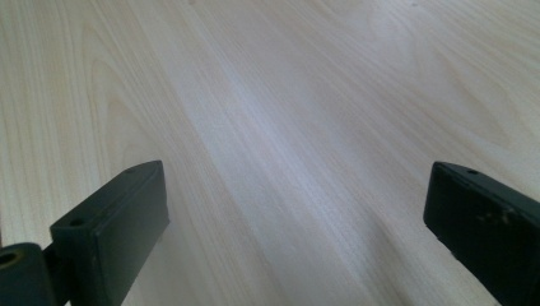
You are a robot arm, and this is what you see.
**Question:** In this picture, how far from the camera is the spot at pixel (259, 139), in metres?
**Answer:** 0.150

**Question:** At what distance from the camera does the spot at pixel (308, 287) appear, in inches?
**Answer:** 4.6

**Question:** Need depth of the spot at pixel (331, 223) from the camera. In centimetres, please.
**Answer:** 12.7

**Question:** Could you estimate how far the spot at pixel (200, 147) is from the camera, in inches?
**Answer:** 5.9

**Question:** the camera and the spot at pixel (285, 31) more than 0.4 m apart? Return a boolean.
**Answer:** false

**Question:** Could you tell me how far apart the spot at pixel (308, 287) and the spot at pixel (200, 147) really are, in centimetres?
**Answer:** 8.7

